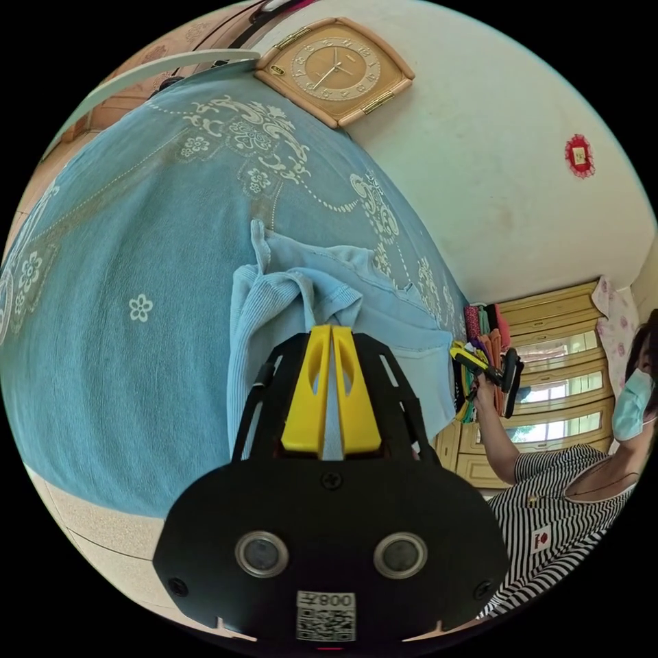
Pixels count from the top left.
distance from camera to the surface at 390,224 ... 562mm.
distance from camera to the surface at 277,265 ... 225mm.
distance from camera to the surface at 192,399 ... 142mm.
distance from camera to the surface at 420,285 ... 666mm.
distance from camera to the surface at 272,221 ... 241mm.
